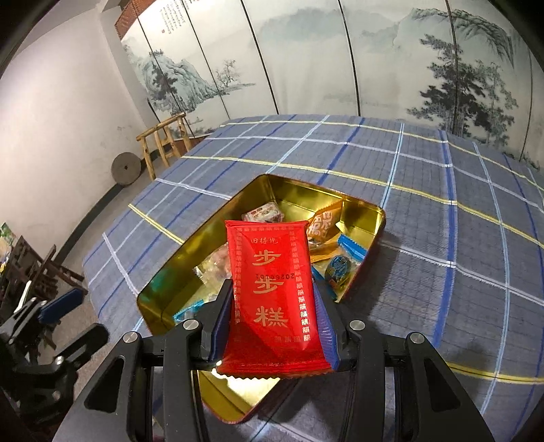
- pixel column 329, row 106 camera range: 94 centimeters
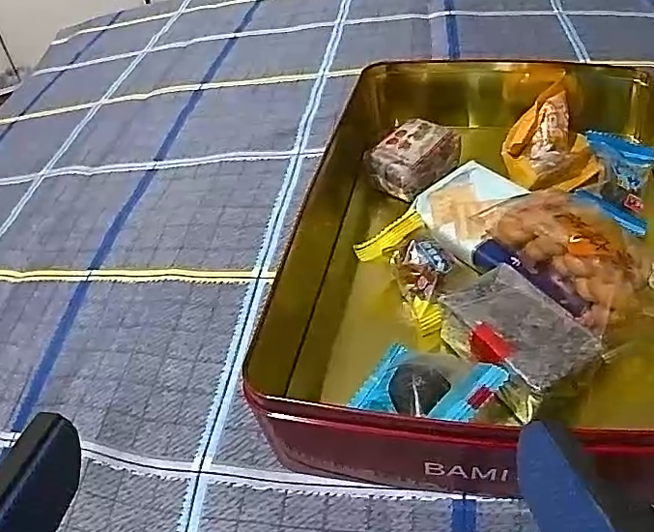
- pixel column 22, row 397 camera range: 27 centimeters
